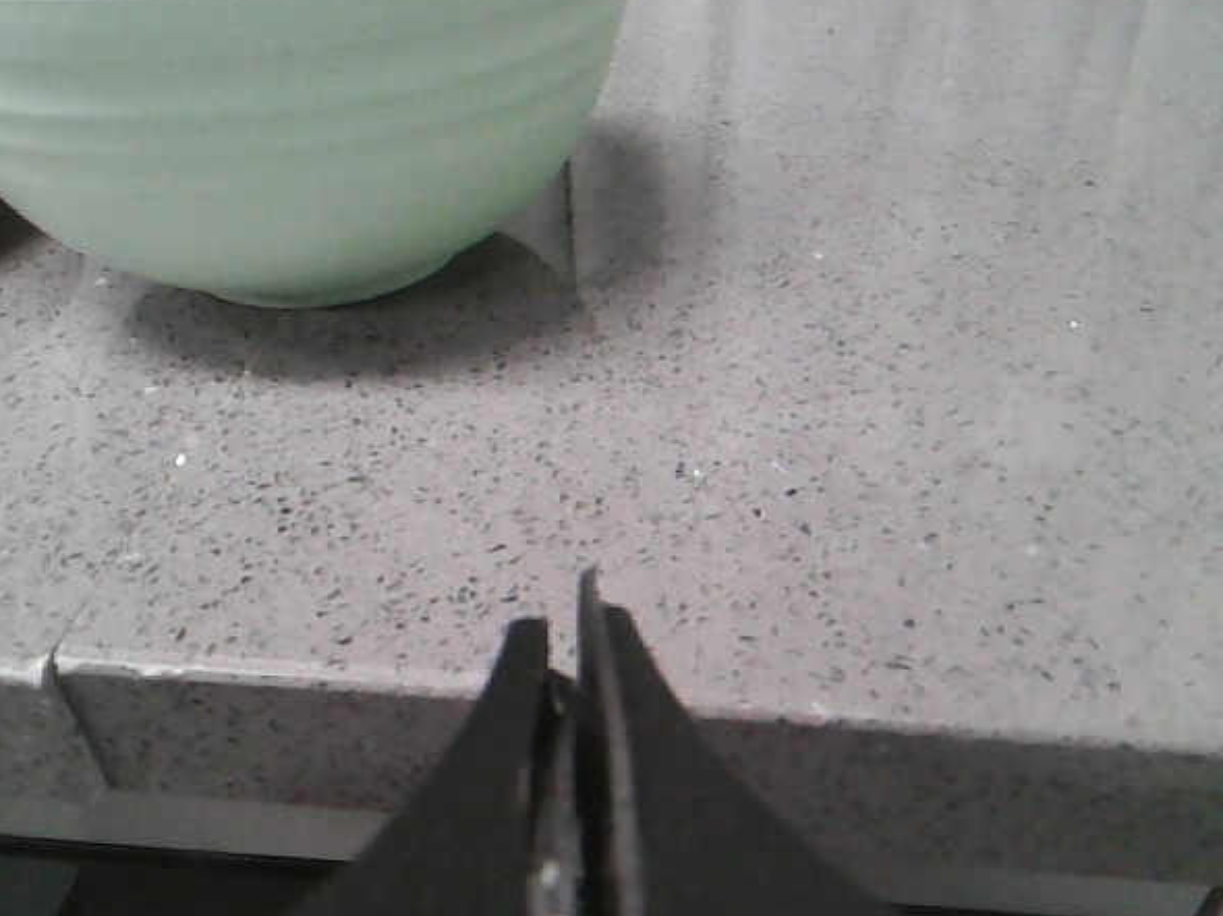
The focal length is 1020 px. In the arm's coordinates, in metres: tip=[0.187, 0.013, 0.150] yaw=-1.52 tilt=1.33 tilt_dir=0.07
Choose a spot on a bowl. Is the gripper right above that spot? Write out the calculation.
Bowl: at (249, 121)
Going straight down, the gripper lands at: (599, 909)
Error right in the image: about -0.062 m
Error up in the image: about 0.121 m
Image right, in the arm's axes = (cos(yaw), sin(yaw)) = (cos(-1.52), sin(-1.52)) = (0.051, -0.999)
Image up, in the arm's axes = (-sin(yaw), cos(yaw)) = (0.999, 0.051)
Move = error right * image right + error up * image up = -0.062 * (0.051, -0.999) + 0.121 * (0.999, 0.051) = (0.118, 0.068) m
Goal = tip + move = (0.187, 0.013) + (0.118, 0.068) = (0.305, 0.081) m
Length of the move = sqrt(0.118^2 + 0.068^2) = 0.136 m
Lined up (within 0.02 m)? 0.136 >= 0.02, so no
